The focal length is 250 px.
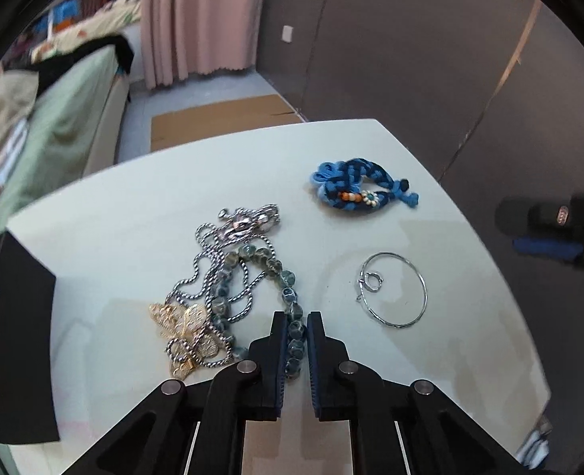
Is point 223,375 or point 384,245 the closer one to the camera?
point 223,375

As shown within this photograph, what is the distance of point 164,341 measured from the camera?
0.367 ft

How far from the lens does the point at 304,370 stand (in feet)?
0.376

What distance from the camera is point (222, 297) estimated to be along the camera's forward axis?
130 millimetres

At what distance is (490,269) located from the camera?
6.44 inches

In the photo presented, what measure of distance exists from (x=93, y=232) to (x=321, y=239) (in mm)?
168

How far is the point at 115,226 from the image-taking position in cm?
14.5

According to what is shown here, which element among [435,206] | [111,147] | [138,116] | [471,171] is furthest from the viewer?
[138,116]

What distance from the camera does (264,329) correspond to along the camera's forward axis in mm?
125

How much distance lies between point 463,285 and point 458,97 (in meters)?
0.510

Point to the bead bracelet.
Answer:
(290, 293)

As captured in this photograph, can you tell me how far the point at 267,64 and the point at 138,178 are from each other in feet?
4.780

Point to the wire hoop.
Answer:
[393,289]

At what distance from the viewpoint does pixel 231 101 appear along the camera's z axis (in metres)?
1.117

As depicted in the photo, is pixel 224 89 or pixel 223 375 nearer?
pixel 223 375

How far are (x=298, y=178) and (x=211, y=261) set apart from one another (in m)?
0.093

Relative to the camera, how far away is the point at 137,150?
84.6 centimetres

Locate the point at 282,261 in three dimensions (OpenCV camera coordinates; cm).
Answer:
(-0.6, 1.4, 14.9)

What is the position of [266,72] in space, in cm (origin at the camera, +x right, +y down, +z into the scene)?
(-16.1, -102.1, 126.6)
